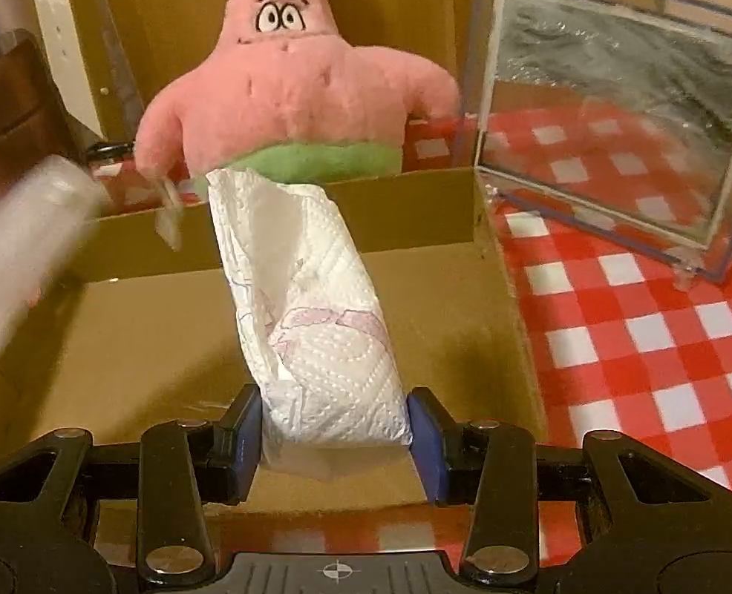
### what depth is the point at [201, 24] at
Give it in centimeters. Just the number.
43

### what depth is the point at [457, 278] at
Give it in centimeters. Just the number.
36

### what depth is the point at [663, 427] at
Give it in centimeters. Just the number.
27

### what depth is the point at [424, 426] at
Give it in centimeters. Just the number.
13

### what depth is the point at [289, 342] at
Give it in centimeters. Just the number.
16

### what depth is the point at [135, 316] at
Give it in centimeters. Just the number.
38

